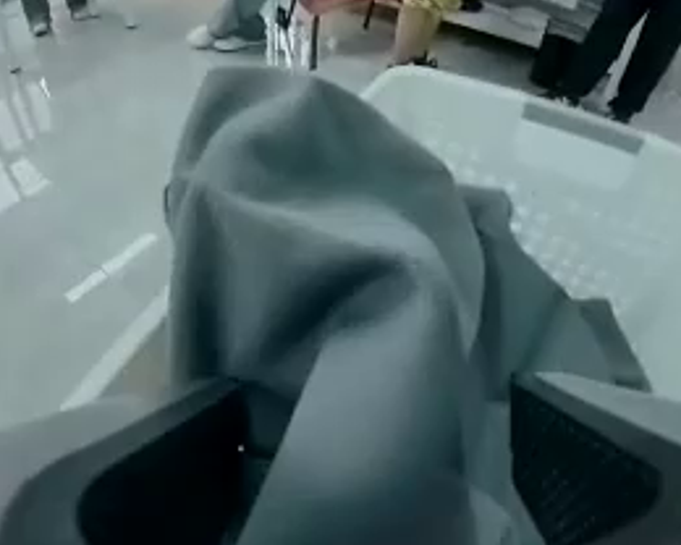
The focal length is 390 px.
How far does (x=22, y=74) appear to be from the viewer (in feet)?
5.23

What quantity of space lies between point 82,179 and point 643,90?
86.13 inches

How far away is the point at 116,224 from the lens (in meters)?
1.06

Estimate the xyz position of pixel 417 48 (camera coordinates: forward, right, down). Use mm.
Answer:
(1410, 308, -906)

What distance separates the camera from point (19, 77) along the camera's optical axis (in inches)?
62.05

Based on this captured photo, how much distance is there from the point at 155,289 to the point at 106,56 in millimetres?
1600

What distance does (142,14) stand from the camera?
2.19 m

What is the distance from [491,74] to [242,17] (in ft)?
4.30

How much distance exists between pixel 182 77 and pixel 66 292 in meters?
1.16

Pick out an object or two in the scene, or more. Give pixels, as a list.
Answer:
- grey garment (352, 399)

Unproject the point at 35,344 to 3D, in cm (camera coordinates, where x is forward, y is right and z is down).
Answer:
(82.6, -70.2, 19.4)

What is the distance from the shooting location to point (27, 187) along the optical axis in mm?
1117

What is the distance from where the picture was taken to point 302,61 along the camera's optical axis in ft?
5.81

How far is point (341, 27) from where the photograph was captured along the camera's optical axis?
2.17 m

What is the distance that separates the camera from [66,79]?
1.56 meters
